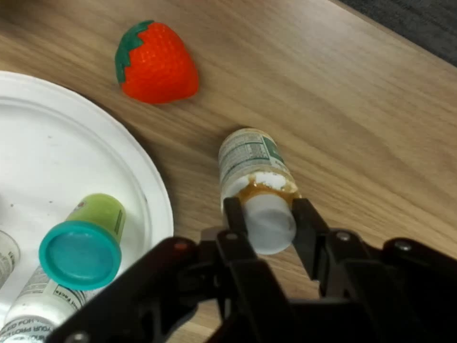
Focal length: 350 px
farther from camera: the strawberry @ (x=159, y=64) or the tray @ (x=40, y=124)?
tray
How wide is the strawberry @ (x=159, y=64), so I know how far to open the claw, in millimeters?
43
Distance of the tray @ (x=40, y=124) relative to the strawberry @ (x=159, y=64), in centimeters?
10.6
